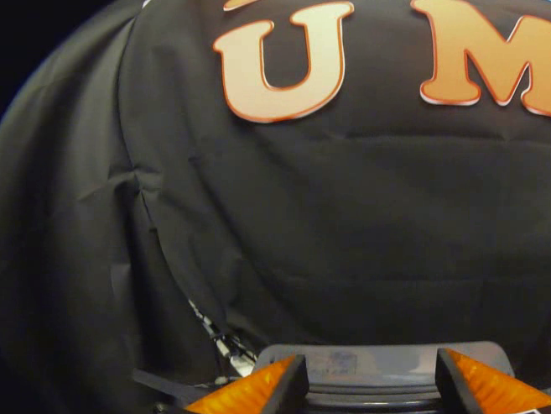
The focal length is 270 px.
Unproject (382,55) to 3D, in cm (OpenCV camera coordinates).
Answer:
(19.7, -40.8, 50.8)

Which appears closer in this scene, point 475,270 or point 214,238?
point 475,270

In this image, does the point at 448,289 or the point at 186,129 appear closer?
the point at 448,289

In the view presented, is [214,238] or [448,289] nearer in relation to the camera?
[448,289]

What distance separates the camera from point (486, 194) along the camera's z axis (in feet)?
1.677

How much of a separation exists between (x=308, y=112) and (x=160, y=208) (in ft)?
1.790

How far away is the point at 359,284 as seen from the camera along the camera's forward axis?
74.3 cm

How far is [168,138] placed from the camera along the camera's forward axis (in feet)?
2.682

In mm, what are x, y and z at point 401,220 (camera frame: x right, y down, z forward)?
(307, 33, 627)

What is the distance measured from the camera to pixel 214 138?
0.784 metres

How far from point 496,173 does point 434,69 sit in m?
0.320

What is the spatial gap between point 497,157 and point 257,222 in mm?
675

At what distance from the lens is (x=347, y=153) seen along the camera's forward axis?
0.629m

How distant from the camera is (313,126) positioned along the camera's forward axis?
2.106ft

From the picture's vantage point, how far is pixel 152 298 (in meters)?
0.844

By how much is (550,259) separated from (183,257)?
3.765 feet

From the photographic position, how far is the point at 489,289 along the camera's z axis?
57.3cm
